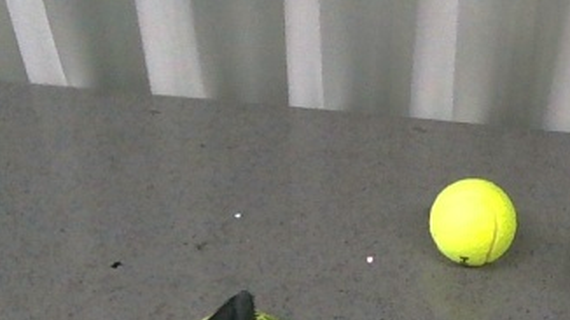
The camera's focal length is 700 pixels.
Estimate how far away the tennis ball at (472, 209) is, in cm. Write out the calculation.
Real size ≈ 6.5 cm
Opposite edges: (472, 179), (472, 264)
Size in pixels = 264 − 179 = 85 px
Depth = focal length × real size ÷ size in pixels = 700 × 6.5 ÷ 85 = 53.5 cm
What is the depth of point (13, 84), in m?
0.785
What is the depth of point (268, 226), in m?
0.583
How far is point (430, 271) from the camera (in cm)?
54.3
